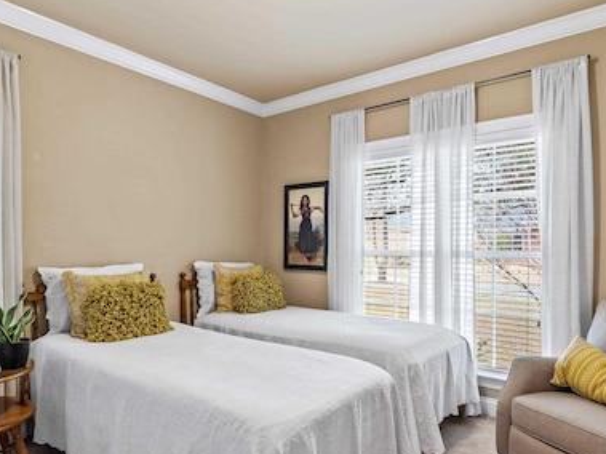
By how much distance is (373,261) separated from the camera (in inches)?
162

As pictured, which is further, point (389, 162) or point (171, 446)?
point (389, 162)

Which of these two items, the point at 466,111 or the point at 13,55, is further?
the point at 466,111

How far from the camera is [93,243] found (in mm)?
3205

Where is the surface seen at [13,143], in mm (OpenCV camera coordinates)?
(-1869, -539, 2660)

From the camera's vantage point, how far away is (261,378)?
201 cm

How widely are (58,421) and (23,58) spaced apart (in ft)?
7.79

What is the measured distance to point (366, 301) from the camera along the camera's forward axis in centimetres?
409

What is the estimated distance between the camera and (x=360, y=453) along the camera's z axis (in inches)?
75.0

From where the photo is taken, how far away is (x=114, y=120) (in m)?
3.40

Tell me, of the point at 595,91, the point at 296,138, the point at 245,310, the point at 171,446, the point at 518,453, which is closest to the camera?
the point at 171,446

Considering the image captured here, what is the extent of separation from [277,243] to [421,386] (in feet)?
7.89

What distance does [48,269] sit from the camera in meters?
2.84

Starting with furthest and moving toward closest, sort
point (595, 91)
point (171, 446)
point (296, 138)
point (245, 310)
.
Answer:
point (296, 138) > point (245, 310) > point (595, 91) > point (171, 446)

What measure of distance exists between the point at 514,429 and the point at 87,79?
12.0ft

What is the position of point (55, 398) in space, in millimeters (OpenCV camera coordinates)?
(-1446, 1001, 2374)

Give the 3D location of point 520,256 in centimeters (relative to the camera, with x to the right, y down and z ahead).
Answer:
(158, 23, 339)

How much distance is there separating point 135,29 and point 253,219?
2.26 m

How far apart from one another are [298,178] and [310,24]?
1.72 m

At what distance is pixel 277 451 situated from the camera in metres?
1.48

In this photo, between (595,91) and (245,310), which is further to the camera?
(245,310)

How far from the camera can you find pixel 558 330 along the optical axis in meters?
3.12

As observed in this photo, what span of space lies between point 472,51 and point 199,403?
327 cm
